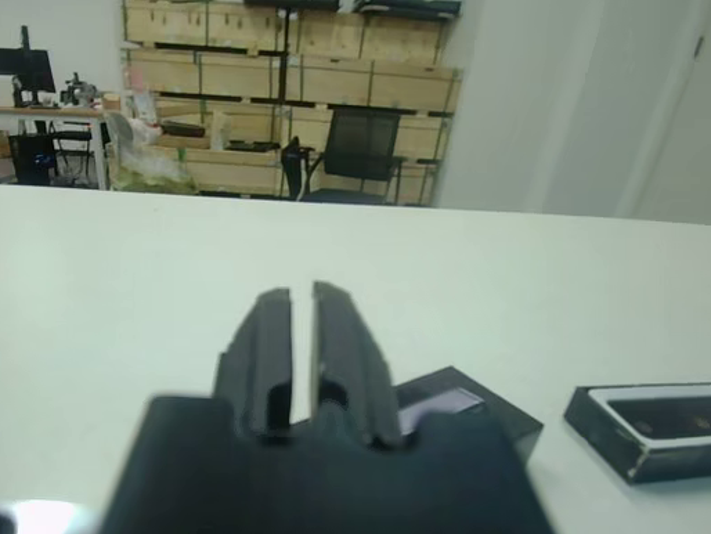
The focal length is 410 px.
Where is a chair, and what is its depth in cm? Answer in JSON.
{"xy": [343, 150], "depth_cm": 239.3}
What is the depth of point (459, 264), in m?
0.465
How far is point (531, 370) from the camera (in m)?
0.274
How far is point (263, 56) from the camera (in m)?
2.302
